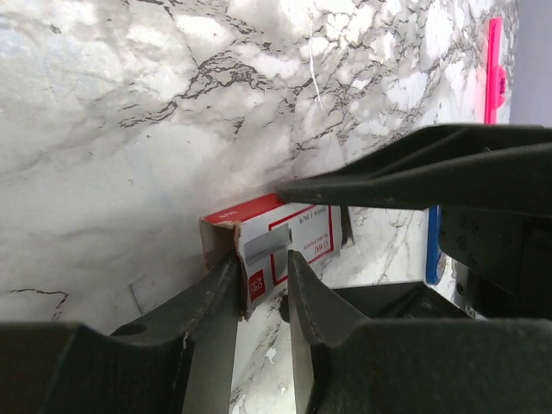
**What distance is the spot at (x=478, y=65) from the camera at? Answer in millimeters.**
I'd say 413 millimeters.

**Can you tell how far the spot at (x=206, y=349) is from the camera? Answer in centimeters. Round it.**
It's 8 centimeters away.

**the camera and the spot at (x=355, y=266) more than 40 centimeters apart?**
No

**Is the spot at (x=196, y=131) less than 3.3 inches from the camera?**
No

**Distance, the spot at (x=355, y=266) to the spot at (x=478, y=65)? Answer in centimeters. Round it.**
About 31 centimeters, straight-line.

